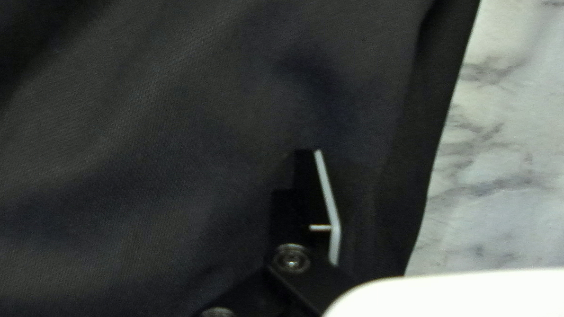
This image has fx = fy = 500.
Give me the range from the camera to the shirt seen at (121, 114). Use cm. 13.9 cm
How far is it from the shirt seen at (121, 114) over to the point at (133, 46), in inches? 0.8 in
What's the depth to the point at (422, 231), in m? 0.228 m
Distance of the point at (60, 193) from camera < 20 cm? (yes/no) yes
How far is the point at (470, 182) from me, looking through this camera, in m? 0.231 m
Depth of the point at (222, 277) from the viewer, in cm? 16.3 cm
